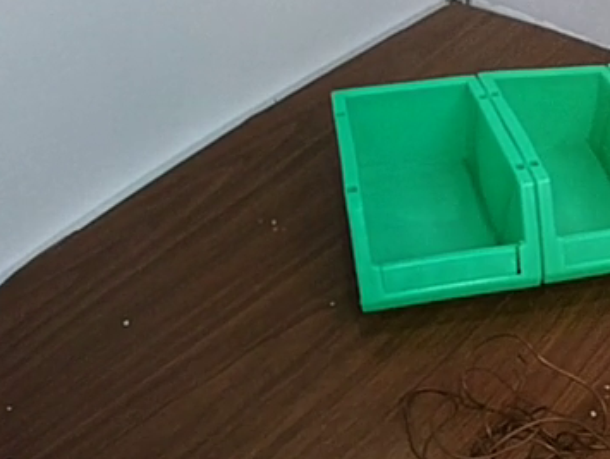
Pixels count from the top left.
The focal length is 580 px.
- How far from the camera would you say the surface at 107,119 is? I need it in mm.
= 515
- How far from the camera would you say the surface at 35,334 is? I need it in mm.
= 421
- How far from the camera would you say the surface at 359,21 is? I need it in mm.
= 692
- How far from the camera would you say the surface at 389,430 is? I need it in mm.
= 327
- How far from the camera would you say the surface at 562,205 is? I need it in mm.
= 434
